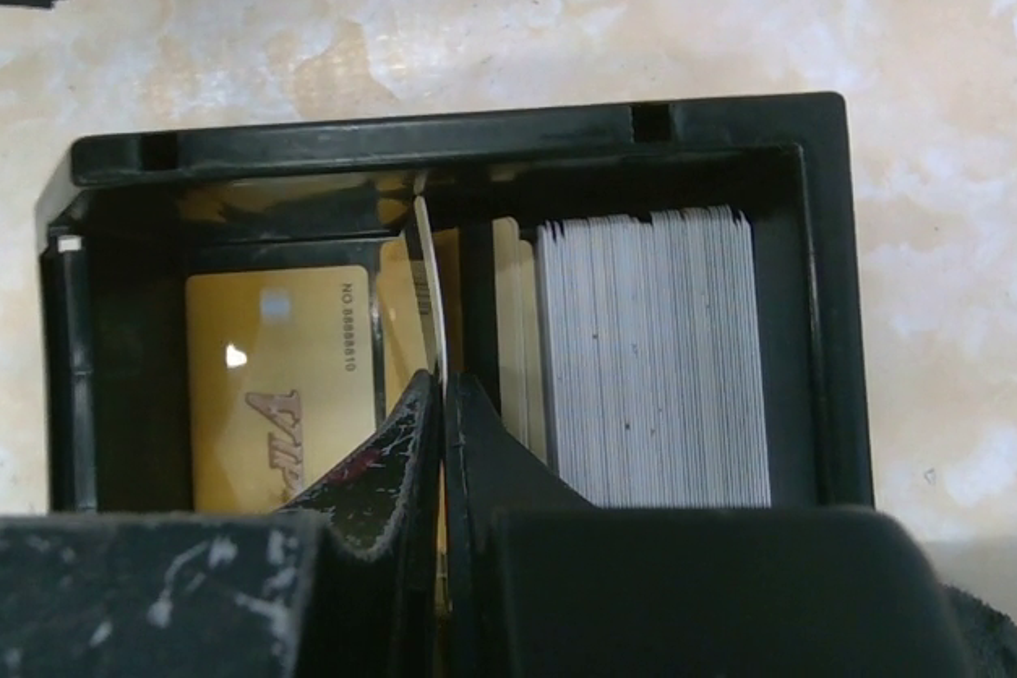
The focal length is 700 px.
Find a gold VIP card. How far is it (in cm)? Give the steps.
Location: (278, 321)
Edge pixels: (191, 394), (374, 385)
Apparent size = √((374 - 191)² + (394 - 385)²) = 183 px
True size ≈ 5.3 cm
Depth = focal length · true size / apparent size = 700 · 5.3 / 183 = 20.3 cm
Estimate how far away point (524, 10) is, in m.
0.205
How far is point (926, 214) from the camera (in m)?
0.198
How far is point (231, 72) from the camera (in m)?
0.208
